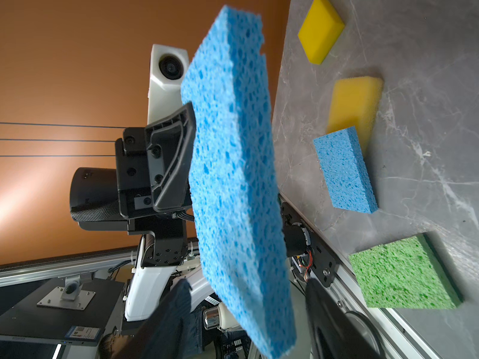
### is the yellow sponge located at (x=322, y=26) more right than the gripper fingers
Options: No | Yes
Yes

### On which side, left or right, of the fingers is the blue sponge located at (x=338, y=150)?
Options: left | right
right

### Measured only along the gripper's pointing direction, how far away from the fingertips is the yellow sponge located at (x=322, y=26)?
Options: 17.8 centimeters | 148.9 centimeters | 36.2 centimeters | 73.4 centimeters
36.2 centimeters

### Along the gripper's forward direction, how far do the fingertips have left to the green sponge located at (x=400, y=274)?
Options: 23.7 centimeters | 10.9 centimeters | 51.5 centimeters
10.9 centimeters

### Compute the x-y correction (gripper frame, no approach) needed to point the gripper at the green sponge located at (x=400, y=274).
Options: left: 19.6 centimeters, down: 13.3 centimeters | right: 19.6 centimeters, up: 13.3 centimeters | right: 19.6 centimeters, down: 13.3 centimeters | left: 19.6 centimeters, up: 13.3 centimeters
right: 19.6 centimeters, down: 13.3 centimeters

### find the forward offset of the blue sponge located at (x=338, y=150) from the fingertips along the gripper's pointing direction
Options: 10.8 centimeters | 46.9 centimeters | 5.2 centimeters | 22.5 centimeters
22.5 centimeters

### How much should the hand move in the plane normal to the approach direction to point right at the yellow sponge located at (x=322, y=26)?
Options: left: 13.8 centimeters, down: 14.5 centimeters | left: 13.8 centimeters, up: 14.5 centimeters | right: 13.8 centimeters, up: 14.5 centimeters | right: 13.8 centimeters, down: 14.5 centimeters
right: 13.8 centimeters, up: 14.5 centimeters

